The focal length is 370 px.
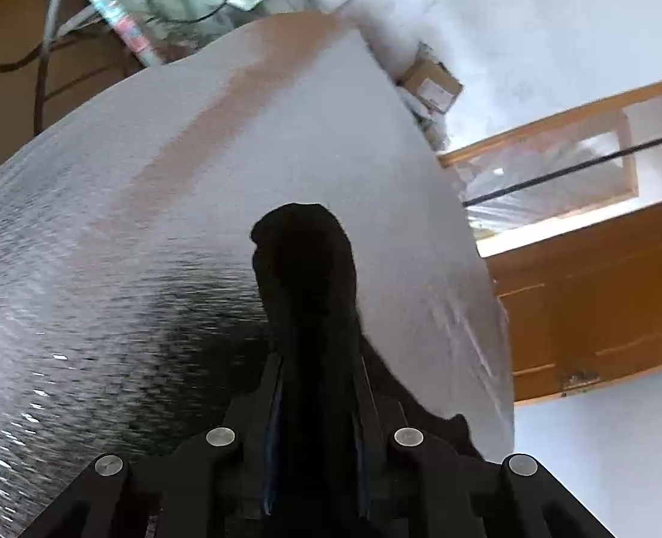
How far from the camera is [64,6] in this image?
1.432 ft

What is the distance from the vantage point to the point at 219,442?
74 millimetres

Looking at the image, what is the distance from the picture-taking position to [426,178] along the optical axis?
54.6cm

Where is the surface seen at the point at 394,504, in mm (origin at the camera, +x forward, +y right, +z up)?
(65, 13, -48)

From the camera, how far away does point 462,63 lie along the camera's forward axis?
1.227m

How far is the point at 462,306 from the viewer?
0.518 m

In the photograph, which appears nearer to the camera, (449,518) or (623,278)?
(449,518)

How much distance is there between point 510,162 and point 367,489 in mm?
1998

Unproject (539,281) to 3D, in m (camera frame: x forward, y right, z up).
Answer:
(1.746, 1.095, -0.062)

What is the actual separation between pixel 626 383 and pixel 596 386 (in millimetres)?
275

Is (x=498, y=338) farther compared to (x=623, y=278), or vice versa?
(x=623, y=278)

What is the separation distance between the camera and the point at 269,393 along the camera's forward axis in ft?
0.309

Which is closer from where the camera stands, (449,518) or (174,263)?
(449,518)

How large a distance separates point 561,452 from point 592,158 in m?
1.461

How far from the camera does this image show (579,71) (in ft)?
3.564

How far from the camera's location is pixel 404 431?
79 mm

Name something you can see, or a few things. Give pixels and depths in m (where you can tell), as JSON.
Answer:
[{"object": "black garment", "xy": [315, 312]}, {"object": "silvery bed cover", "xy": [21, 312]}, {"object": "doorway", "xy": [556, 180], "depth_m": 1.720}]

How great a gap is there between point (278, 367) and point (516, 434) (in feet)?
5.683
